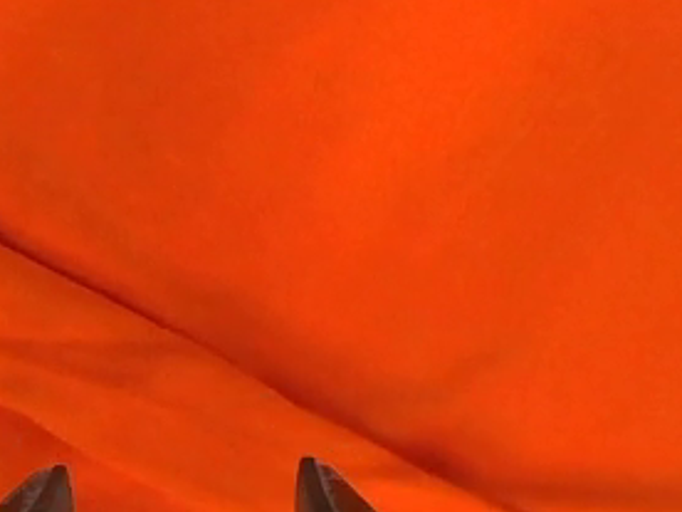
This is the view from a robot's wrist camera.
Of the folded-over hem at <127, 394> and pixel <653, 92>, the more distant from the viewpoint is pixel <653, 92>.
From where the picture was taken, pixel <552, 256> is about 13.1 inches away.
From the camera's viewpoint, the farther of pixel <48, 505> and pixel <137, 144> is pixel <137, 144>.
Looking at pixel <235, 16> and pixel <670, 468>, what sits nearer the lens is pixel <235, 16>.
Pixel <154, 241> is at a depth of 10.6 inches.
